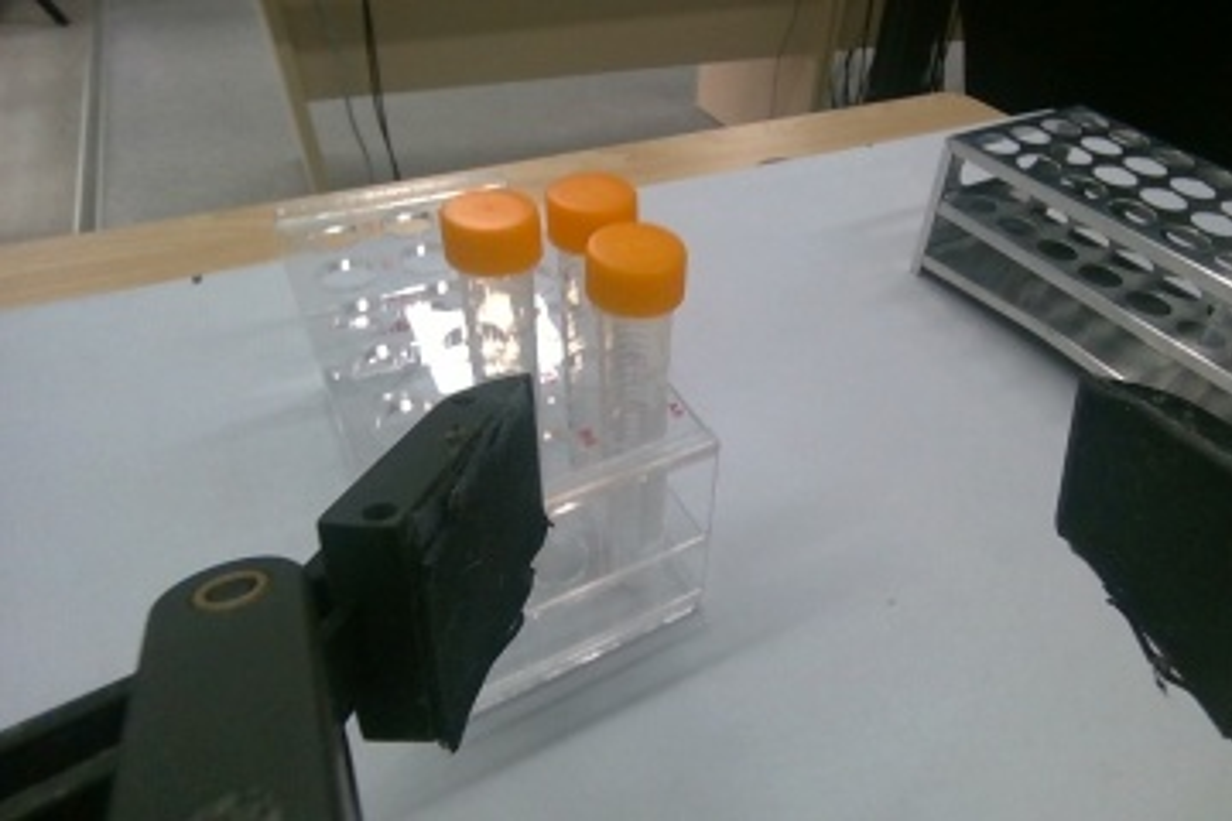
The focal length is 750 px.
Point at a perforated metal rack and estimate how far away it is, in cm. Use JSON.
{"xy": [1120, 213], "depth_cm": 30.3}
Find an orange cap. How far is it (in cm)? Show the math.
Position in the image: (487, 217)
Opposite edges: (443, 232), (539, 232)
Apparent size = 539 - 443 = 96 px
Real size: about 2.0 cm
Depth = focal length * real size / apparent size = 750 * 2.0 / 96 = 15.6 cm
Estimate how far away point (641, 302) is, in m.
0.15
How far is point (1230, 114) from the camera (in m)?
1.02
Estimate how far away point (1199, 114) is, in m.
1.05
